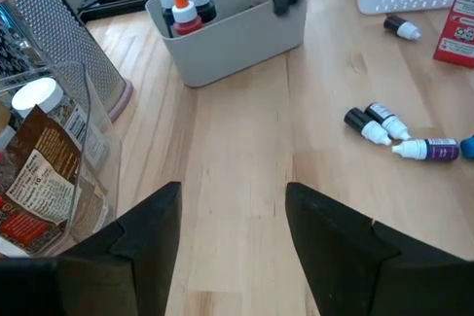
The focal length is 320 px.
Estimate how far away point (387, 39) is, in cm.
39.2
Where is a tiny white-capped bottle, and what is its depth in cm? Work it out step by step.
Position in the image: (376, 111)
Endpoints: (370, 104), (407, 138)
Span in the image = sqrt((407 - 370)^2 + (138 - 104)^2) = 50 px
Actual span ≈ 4.6 cm
Distance from the camera = focal length * actual span / span in the image = 320 * 4.6 / 50 = 29.4 cm
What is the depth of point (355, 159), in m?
0.293
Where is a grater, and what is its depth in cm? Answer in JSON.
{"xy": [23, 28], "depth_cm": 31.3}
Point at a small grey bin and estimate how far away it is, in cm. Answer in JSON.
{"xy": [248, 35], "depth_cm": 38.0}
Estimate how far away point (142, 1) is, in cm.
60.2
